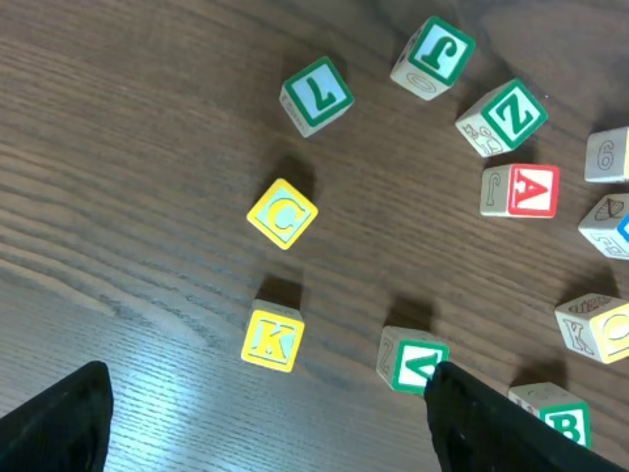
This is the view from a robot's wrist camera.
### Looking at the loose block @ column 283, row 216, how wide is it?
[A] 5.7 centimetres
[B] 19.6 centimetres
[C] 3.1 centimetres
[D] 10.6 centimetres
[C] 3.1 centimetres

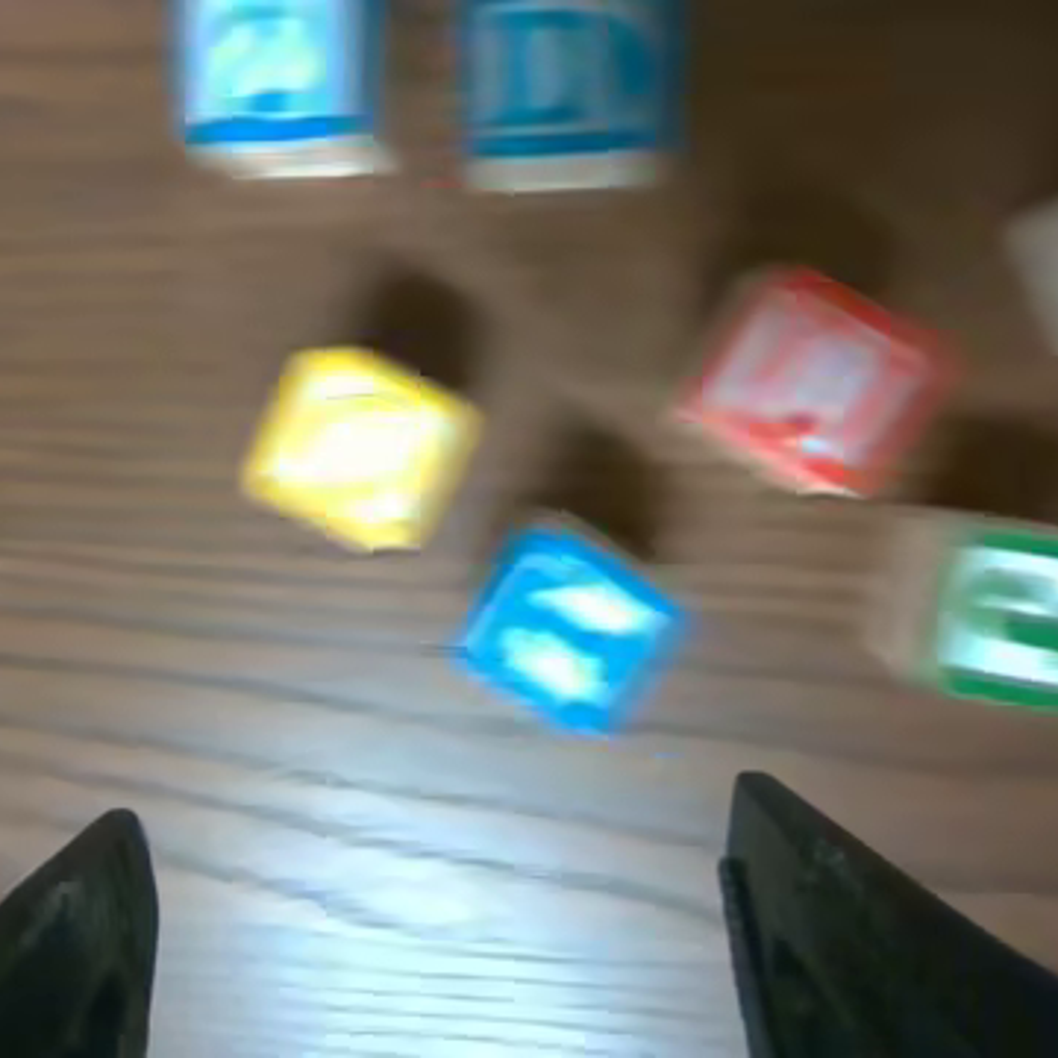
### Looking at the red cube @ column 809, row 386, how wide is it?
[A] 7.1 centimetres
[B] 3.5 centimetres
[B] 3.5 centimetres

